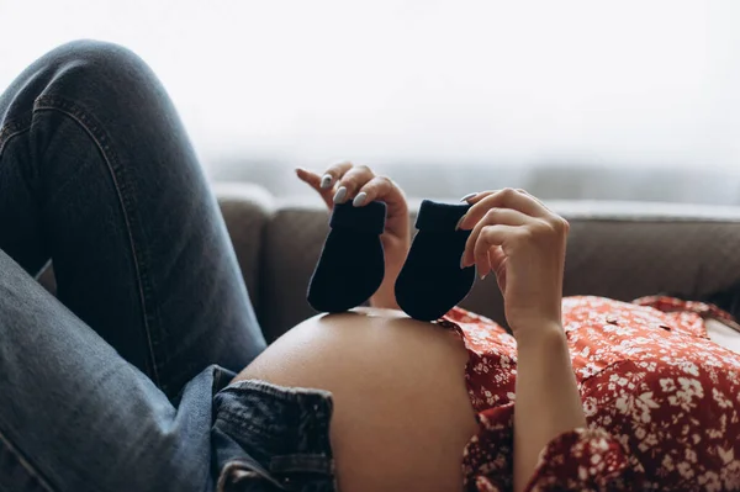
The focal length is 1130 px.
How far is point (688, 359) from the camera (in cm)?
89.1
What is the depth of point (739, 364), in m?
0.91
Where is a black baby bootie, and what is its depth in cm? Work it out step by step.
Location: (434, 264)
Opposite edges: (424, 319), (445, 204)
Size in the image = sqrt((445 - 424)^2 + (319 - 204)^2) = 117 px
Actual size: about 10.0 cm
Distance from the camera = focal length * actual size / size in the image = 1130 * 10.0 / 117 = 96.6 cm
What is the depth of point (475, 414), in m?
0.90
